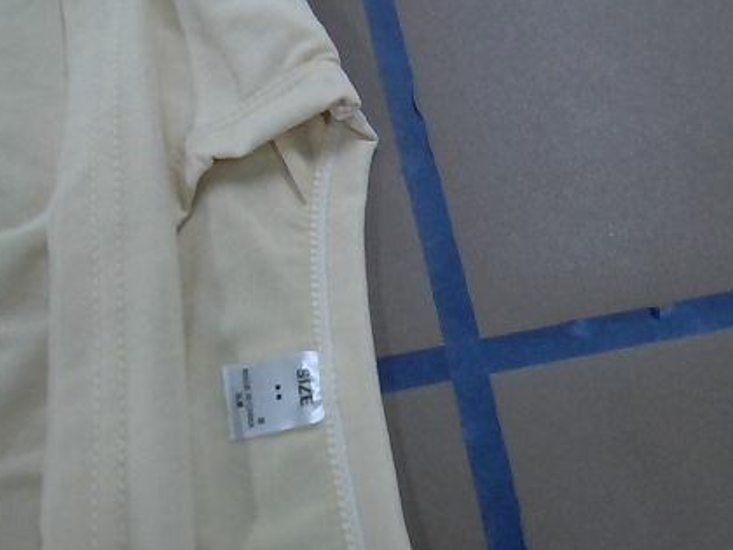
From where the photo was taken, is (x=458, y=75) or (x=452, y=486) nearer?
(x=452, y=486)

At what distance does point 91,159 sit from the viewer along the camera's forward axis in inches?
9.43

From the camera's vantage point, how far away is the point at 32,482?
21.1cm

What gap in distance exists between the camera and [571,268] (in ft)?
0.72

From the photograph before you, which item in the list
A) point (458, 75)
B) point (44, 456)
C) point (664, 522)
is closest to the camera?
point (664, 522)

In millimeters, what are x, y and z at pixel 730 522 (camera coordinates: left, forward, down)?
(-86, 187, 59)

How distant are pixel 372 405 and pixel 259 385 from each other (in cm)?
3.1

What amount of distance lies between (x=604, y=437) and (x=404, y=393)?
0.168ft

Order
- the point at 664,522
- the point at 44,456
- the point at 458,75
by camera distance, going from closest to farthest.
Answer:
the point at 664,522
the point at 44,456
the point at 458,75

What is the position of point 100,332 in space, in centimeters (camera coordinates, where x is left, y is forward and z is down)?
(7.2, 22.0, 1.6)

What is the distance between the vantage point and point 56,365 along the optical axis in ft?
0.72

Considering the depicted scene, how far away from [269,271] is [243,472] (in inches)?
2.26

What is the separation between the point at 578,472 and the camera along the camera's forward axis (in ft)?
0.64

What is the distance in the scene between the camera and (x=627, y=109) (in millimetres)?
240

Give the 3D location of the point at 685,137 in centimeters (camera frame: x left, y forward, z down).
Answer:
(-9.3, 23.5, -4.0)

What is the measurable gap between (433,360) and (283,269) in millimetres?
50

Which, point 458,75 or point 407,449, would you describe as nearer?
point 407,449

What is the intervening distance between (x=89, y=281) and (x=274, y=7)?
0.337ft

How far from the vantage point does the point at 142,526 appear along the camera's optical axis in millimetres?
194

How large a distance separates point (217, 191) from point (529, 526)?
0.13 m

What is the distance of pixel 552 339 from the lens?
0.697 feet

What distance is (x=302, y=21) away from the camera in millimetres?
250
